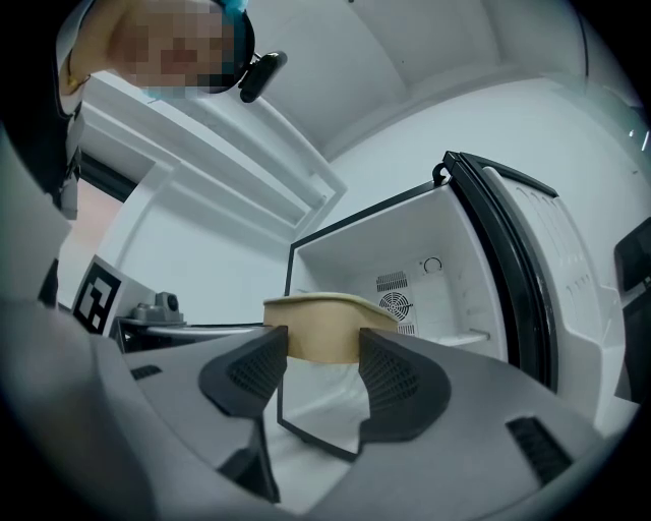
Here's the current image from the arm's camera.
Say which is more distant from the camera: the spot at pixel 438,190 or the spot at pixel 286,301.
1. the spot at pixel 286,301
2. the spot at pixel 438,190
2
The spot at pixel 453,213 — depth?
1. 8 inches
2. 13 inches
1
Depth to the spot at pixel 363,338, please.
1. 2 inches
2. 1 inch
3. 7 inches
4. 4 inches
4
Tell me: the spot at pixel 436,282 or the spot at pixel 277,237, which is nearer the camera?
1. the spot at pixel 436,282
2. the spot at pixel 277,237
1
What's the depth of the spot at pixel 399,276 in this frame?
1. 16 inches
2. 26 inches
1
